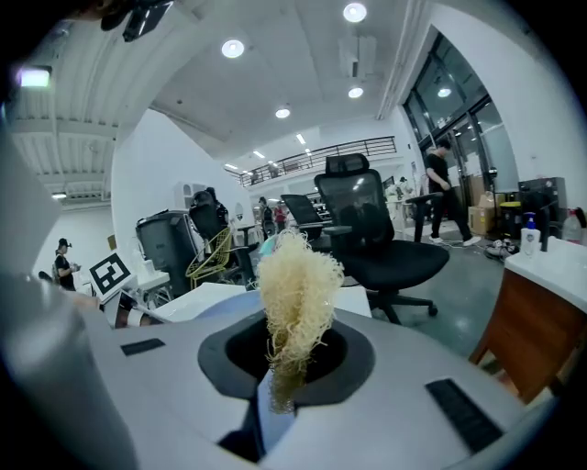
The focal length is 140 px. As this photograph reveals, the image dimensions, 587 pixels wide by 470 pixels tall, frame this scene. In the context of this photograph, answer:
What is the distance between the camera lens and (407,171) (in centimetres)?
389.8

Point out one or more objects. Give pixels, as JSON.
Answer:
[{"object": "sponge", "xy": [296, 285]}]

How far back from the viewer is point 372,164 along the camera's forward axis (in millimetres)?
4500

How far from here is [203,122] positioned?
4311mm

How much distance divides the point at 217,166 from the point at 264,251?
165.45 inches

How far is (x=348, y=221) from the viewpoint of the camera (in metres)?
0.866

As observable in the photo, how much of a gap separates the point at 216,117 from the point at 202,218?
19.542 ft

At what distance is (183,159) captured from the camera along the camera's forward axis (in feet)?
7.865

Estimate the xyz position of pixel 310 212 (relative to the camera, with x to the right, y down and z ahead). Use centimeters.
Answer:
(19.0, -23.4, 147.1)

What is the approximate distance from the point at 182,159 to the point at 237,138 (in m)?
4.373

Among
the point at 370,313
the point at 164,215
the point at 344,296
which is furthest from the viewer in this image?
the point at 164,215

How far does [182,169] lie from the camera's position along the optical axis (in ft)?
7.845

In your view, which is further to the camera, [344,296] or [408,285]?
[408,285]

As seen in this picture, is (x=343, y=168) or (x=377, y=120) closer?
(x=343, y=168)

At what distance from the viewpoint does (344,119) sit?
4.547 metres

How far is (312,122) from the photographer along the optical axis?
187.73 inches

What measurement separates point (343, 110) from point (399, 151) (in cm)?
267.8

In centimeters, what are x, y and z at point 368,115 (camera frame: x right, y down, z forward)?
(299.8, -473.2, 408.5)
